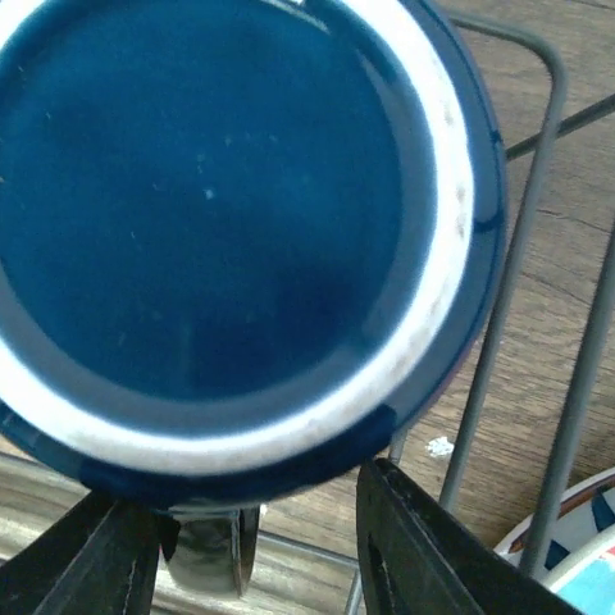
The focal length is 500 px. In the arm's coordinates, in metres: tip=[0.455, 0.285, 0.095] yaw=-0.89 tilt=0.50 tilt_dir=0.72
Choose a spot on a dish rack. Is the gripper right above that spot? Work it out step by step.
Dish rack: pixel (556, 127)
Spot straight below the gripper: (263, 423)
Gap right in the picture ≈ 0.099 m
Gap up in the picture ≈ 0.100 m
Picture right, in the arm's axes = (cos(yaw), sin(yaw)) = (cos(-0.89), sin(-0.89)) = (0.629, -0.777)
Picture up, in the arm's axes = (-sin(yaw), cos(yaw)) = (0.777, 0.629)
Move = gap right × picture right + gap up × picture up = 0.099 × (0.629, -0.777) + 0.100 × (0.777, 0.629) = (0.140, -0.014) m
Goal = tip + move = (0.455, 0.285) + (0.140, -0.014) = (0.595, 0.271) m
Distance to move = √(0.140² + (-0.014)²) = 0.141 m
Lined up (within 0.02 m)? 0.141 ≥ 0.02, so no
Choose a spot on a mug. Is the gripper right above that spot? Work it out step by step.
Mug: pixel (204, 227)
Spot straight below the gripper: (263, 423)
Gap right in the picture ≈ -0.007 m
Gap up in the picture ≈ 0.043 m
Picture right, in the arm's axes = (cos(yaw), sin(yaw)) = (cos(-0.89), sin(-0.89)) = (0.629, -0.777)
Picture up, in the arm's axes = (-sin(yaw), cos(yaw)) = (0.777, 0.629)
Move = gap right × picture right + gap up × picture up = -0.007 × (0.629, -0.777) + 0.043 × (0.777, 0.629) = (0.029, 0.032) m
Goal = tip + move = (0.455, 0.285) + (0.029, 0.032) = (0.484, 0.317) m
Distance to move = √(0.029² + 0.032²) = 0.043 m
Lined up (within 0.02 m)? 0.043 ≥ 0.02, so no
